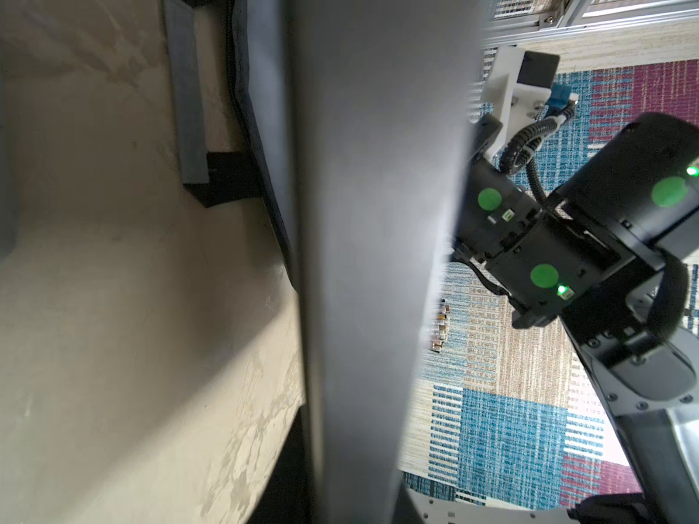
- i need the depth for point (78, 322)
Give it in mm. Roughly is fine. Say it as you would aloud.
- One hundred thirty-eight millimetres.
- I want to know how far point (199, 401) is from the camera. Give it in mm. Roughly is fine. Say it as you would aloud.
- Two hundred sixteen millimetres.
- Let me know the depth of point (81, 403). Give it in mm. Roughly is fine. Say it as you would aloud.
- One hundred forty-one millimetres.
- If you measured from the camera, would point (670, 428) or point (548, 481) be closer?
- Point (670, 428).
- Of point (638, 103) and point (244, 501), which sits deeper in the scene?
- Point (638, 103).
